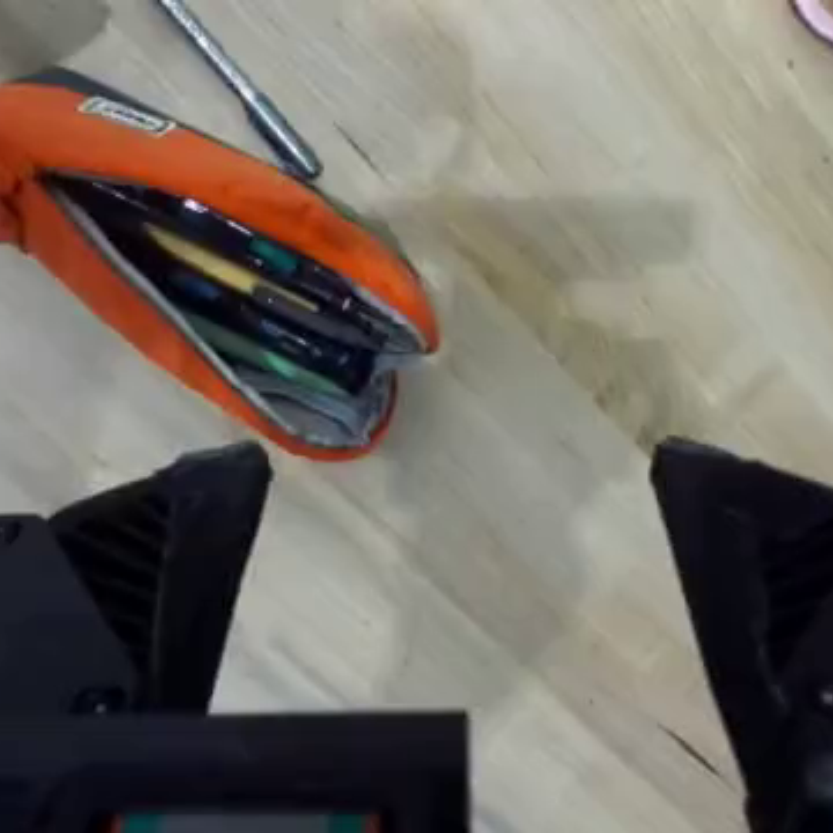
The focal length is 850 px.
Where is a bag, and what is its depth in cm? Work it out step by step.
Pixel: (262, 292)
Endpoints: (125, 336), (239, 151)
Span in pixels = sqrt((239 - 125)^2 + (336 - 151)^2) = 217 px
Real span: about 9.4 cm
Depth = focal length * real span / span in pixels = 850 * 9.4 / 217 = 36.8 cm
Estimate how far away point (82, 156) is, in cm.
33.0
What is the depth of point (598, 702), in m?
0.50
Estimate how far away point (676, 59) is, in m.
0.43
